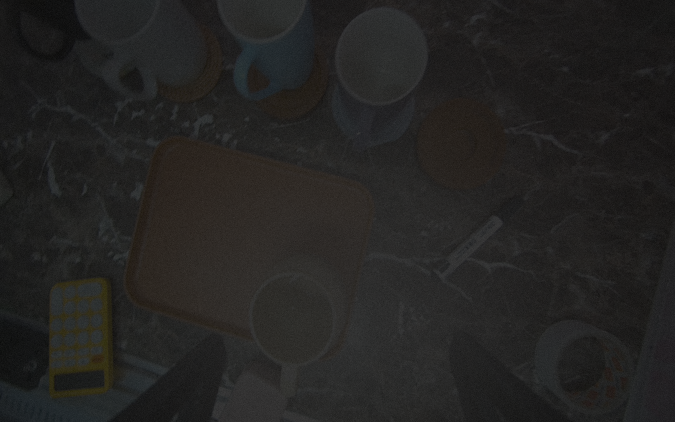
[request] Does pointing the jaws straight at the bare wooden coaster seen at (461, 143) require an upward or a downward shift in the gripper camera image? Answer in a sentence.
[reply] From the wrist cam's viewpoint, getting the tool on the bare wooden coaster seen at (461, 143) means going up.
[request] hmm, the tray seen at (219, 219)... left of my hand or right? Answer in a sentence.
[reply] For alignment with the tray seen at (219, 219), the direction of travel is left.
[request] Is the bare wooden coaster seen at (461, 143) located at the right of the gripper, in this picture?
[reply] yes
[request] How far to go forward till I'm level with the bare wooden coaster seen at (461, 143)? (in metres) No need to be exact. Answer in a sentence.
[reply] The gripper's remaining advance to be level with the bare wooden coaster seen at (461, 143) is 0.25 m.
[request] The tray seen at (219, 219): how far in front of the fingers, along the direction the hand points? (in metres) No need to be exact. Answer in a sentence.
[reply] Counting only the direction the gripper points, the tray seen at (219, 219) is ahead of the jaw tips by 0.22 m.
